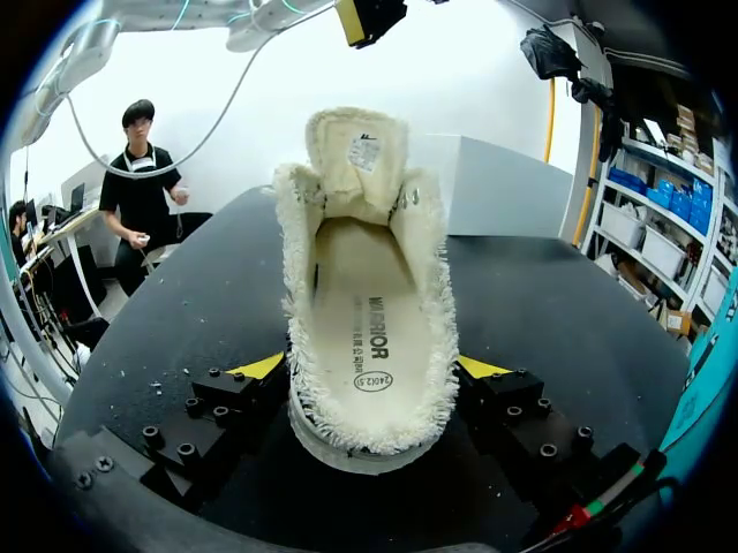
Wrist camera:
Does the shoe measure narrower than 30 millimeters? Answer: Nope.
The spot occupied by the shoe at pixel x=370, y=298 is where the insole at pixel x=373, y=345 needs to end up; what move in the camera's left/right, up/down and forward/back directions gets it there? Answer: Left 1 millimeter, up 21 millimeters and forward 27 millimeters.
